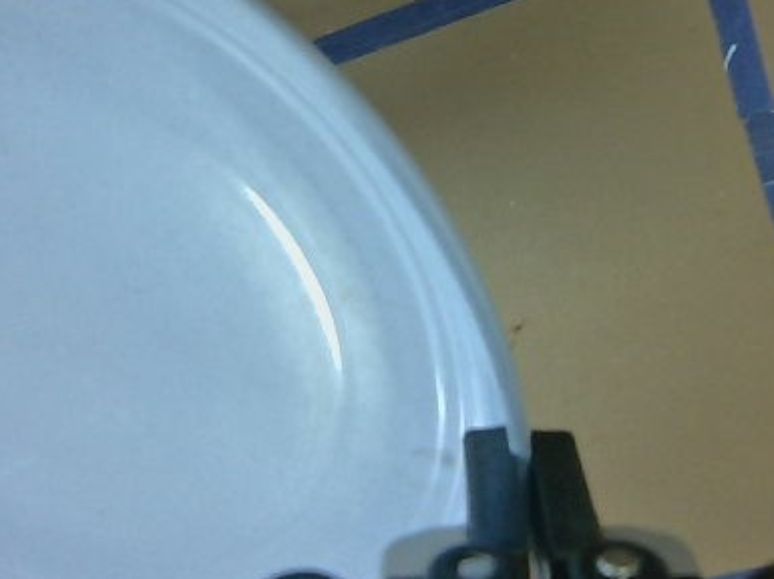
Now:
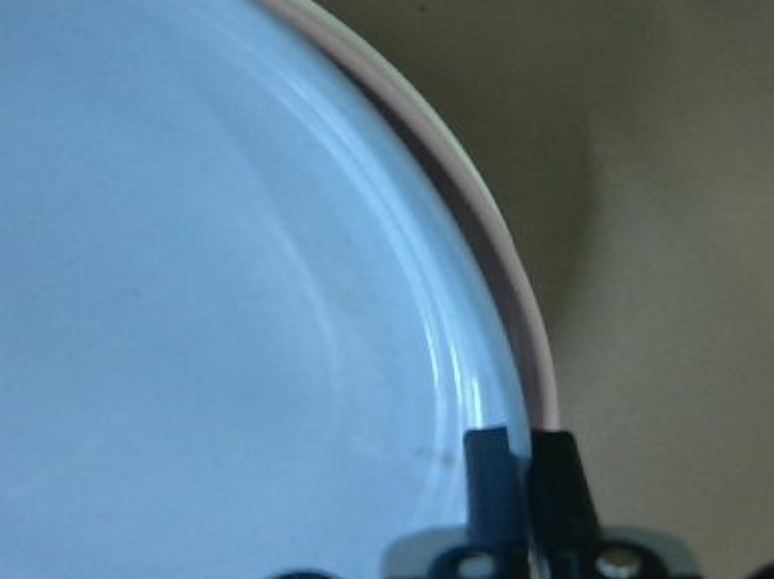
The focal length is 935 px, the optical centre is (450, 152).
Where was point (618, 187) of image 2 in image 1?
hidden
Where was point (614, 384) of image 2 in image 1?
hidden
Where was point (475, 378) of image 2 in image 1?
moved
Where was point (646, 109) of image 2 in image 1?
hidden
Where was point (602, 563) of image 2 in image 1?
on the gripper
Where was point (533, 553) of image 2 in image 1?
on the gripper
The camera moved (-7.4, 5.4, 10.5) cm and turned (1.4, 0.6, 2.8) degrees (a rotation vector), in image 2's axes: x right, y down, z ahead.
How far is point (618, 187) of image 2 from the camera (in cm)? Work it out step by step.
Match in image 1: hidden, so can't triangulate
Estimated depth ≈ 20.7 cm
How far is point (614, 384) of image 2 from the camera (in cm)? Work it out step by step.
Match in image 1: hidden, so can't triangulate
Estimated depth ≈ 22.6 cm
